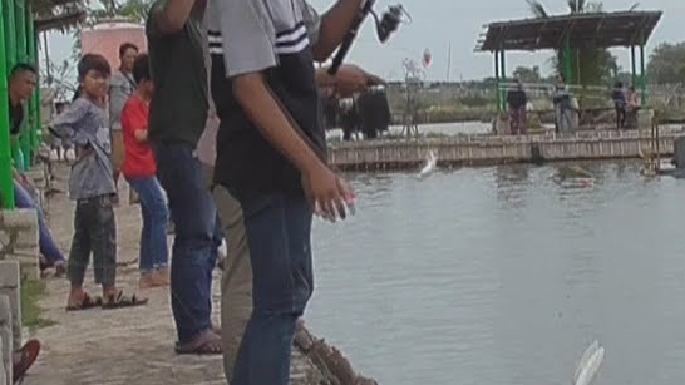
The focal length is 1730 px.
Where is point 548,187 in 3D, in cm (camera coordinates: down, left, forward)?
(-9, -379, 3173)

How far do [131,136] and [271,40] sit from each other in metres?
5.33

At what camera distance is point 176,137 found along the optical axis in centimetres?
745

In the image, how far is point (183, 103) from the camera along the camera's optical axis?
7407 millimetres

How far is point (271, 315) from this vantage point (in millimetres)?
5018

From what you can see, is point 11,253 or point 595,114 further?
point 595,114

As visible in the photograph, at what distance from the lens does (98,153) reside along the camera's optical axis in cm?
1018

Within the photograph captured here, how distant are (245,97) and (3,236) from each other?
6.36 metres

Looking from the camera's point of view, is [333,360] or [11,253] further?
[11,253]

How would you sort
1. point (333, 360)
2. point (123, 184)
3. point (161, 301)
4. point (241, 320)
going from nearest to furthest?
1. point (241, 320)
2. point (333, 360)
3. point (161, 301)
4. point (123, 184)

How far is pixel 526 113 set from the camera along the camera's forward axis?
44.5 metres

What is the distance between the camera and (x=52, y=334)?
9.08m

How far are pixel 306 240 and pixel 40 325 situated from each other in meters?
4.69

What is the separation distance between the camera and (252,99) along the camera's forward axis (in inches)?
187

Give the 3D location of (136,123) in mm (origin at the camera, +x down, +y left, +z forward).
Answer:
(-400, 1189, 10068)

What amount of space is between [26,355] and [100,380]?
100 centimetres

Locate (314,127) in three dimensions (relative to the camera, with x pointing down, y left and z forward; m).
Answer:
(-0.19, 0.08, 5.07)

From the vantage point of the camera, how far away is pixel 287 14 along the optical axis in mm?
4966

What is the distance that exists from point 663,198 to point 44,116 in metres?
10.8

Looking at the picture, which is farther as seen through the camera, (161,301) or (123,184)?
(123,184)

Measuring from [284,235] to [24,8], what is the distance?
12967 mm

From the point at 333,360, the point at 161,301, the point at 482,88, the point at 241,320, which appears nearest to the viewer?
the point at 241,320

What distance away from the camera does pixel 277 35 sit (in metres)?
4.91
